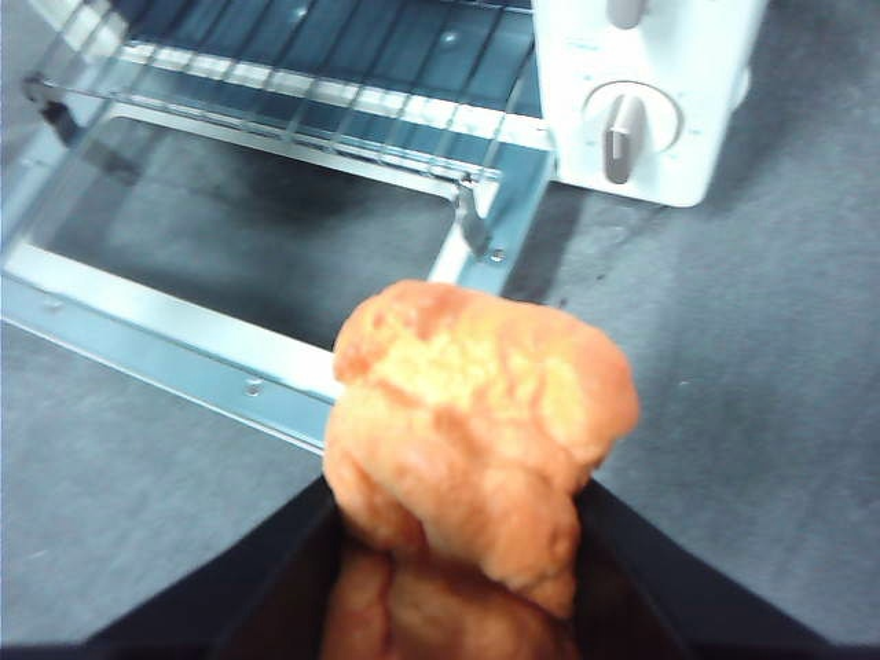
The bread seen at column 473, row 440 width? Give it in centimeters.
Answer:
That'd be about 4.3cm.
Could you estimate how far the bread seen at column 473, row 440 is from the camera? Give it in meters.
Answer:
About 0.097m from the camera.
